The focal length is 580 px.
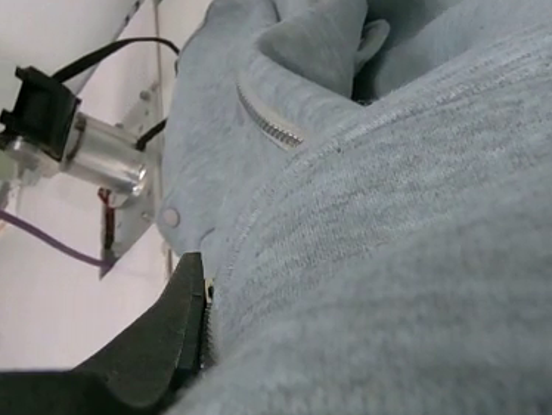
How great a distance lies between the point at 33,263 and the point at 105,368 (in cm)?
81.6

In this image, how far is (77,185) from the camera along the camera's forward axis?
77.5 cm

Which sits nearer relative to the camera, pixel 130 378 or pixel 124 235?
pixel 130 378

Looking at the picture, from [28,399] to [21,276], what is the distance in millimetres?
899

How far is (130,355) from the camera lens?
0.08 m

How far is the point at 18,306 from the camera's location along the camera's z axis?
0.81 m

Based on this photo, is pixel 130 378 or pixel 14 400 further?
pixel 130 378

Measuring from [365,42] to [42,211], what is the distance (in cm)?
69.6

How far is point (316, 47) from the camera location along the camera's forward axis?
27.9 centimetres

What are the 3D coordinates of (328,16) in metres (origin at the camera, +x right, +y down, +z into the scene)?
(0.026, -0.094, 0.284)

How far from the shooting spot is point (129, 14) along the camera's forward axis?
0.87 meters

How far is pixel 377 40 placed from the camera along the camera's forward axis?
12.07 inches

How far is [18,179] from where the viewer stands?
0.99 m

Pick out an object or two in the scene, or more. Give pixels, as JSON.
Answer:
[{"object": "zipper", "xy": [261, 114]}]

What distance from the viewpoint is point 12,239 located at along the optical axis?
0.96 meters

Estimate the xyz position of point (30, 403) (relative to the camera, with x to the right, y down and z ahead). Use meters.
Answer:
(-0.014, 0.011, 0.033)

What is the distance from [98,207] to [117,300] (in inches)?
6.35
